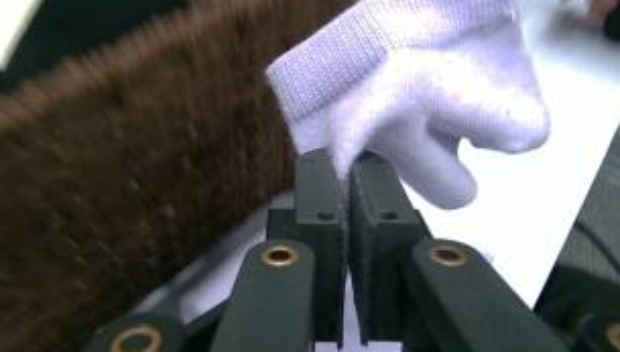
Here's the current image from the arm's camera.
Measured from the camera, the sock at <431, 104> is 109 millimetres away.
The point at <395, 249> appears at a camera distance of 79 millimetres.
The point at <232, 190> sits 196 millimetres from the camera.
The point at <163, 86> appears at a camera distance of 128 millimetres.
Of the point at <572, 17> and the point at <470, 285>, the one with the larger depth is the point at <572, 17>.
Relative to the camera, the point at <238, 306> sits at a depth of 59 millimetres.
The estimated depth of the point at <269, 283> from the camera is 63 millimetres.
